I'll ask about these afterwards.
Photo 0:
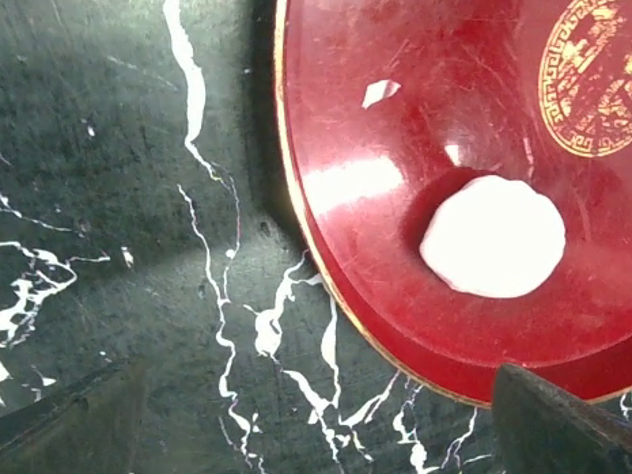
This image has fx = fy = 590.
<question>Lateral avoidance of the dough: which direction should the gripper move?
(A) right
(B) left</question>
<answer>(B)</answer>
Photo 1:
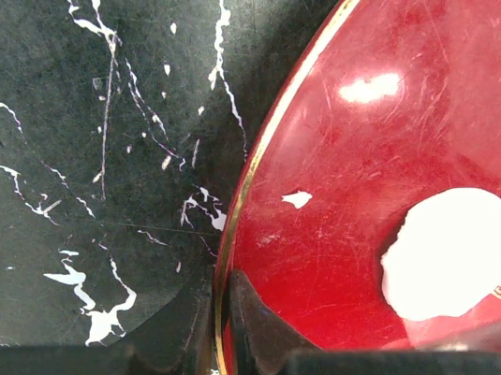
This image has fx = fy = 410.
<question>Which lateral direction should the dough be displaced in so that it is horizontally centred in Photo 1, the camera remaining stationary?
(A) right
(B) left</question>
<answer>(B)</answer>
